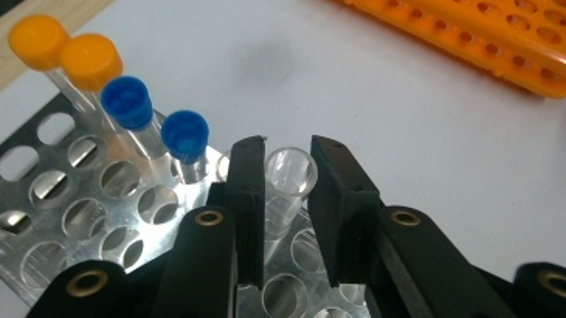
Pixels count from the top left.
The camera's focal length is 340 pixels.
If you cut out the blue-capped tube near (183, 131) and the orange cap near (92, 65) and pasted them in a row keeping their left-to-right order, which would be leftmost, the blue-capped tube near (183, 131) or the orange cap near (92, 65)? the orange cap
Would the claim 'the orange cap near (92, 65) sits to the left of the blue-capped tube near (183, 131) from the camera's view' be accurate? yes
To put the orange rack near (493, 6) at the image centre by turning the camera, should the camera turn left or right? right
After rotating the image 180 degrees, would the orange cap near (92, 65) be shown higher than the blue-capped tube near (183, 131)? no
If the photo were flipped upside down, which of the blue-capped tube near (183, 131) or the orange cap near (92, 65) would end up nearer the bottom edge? the orange cap
